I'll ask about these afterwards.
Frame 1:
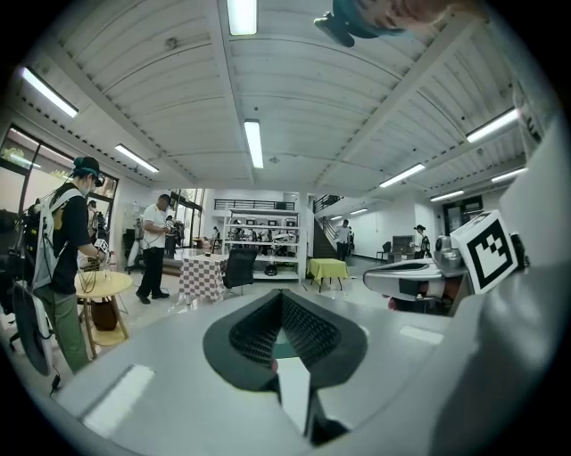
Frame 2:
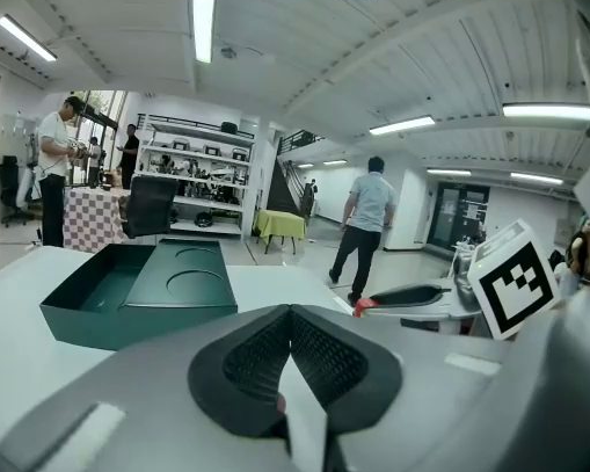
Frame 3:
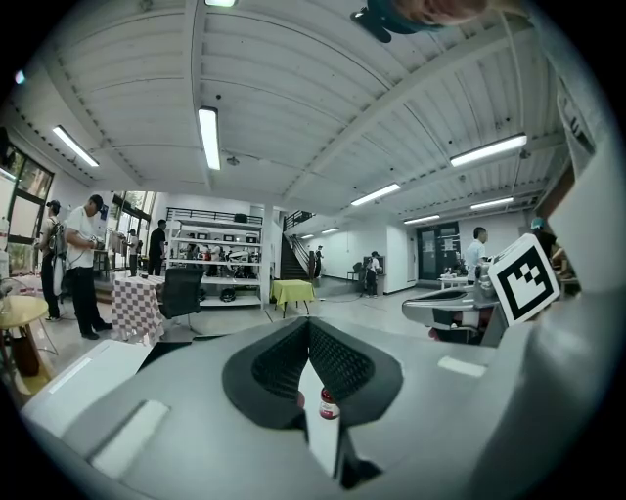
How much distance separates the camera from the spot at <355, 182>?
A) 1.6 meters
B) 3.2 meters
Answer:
B
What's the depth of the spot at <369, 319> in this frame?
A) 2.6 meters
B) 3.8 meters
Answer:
A
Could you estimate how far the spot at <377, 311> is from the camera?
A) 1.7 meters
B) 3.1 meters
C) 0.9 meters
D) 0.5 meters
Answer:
B
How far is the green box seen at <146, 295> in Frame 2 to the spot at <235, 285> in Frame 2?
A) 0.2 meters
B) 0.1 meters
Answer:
A
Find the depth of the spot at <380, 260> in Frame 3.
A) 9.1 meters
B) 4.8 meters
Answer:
B
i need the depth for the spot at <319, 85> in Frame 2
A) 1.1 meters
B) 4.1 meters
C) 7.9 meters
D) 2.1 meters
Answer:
D
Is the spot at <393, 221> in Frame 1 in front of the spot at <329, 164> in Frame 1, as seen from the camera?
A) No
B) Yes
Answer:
A
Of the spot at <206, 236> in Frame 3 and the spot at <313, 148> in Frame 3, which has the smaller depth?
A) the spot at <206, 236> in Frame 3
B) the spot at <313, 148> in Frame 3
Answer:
B
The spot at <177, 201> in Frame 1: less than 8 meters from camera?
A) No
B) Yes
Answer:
B
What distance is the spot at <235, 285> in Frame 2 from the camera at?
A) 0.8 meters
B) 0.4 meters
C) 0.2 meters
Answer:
B
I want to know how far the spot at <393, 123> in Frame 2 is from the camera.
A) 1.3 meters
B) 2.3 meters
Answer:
B
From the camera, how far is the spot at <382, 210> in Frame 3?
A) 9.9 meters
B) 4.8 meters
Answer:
B
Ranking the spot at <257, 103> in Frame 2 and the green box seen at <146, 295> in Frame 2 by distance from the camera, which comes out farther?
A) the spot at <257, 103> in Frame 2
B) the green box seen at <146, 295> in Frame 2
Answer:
A
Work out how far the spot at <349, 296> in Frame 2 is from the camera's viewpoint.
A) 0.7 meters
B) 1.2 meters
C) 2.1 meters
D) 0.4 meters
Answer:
C
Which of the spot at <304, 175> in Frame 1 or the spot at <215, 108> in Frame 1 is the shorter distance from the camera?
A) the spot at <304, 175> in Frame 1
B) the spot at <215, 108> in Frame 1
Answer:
B
